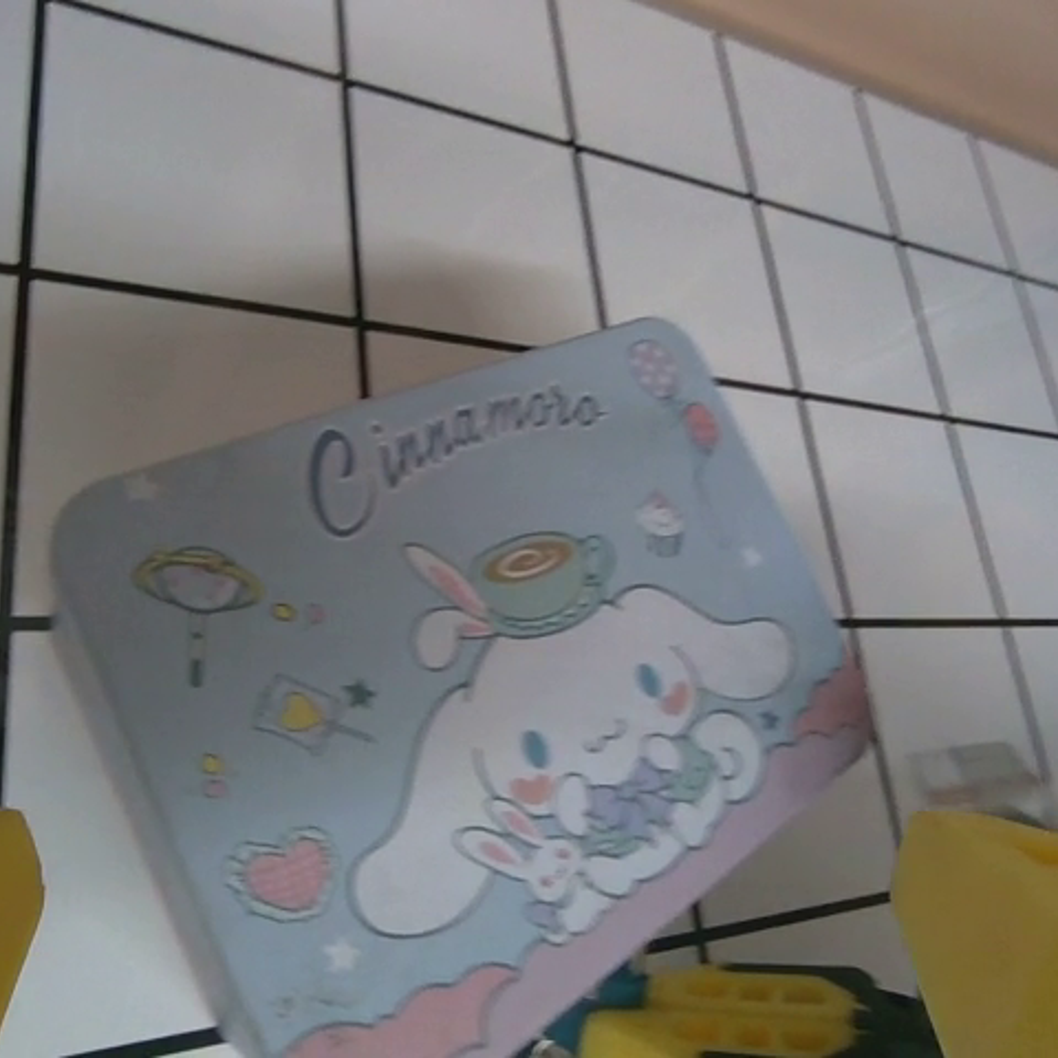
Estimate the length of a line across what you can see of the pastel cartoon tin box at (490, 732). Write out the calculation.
Physical span ≈ 12.8 cm
Endpoints: (353, 407), (596, 984)
Span in pixels = sqrt((596 - 353)^2 + (984 - 407)^2) = 626 px
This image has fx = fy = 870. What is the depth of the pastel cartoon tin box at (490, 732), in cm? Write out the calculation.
Depth = focal length * physical span / span in pixels = 870 * 12.8 / 626 = 17.8 cm
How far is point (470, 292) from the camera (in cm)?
31.0
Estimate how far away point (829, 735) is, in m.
0.22
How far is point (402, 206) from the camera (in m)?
0.31
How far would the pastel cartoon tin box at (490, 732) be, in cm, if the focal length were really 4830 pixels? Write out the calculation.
Depth = focal length * physical span / span in pixels = 4830 * 12.8 / 626 = 98.8 cm
